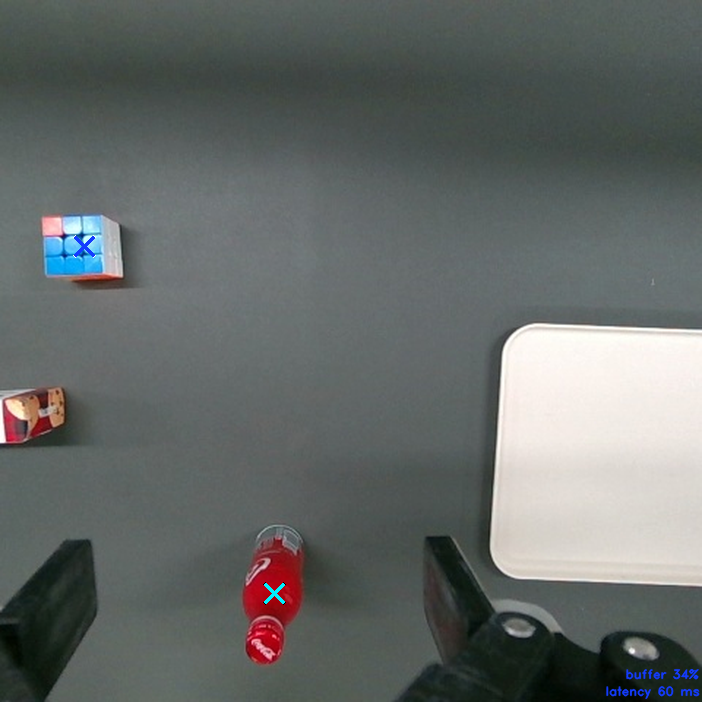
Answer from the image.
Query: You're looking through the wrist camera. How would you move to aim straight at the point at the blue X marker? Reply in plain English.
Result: Slide 7.2 in to the left and 3.7 in up.
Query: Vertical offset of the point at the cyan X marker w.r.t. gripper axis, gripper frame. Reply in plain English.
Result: Jog 7.1 in down.
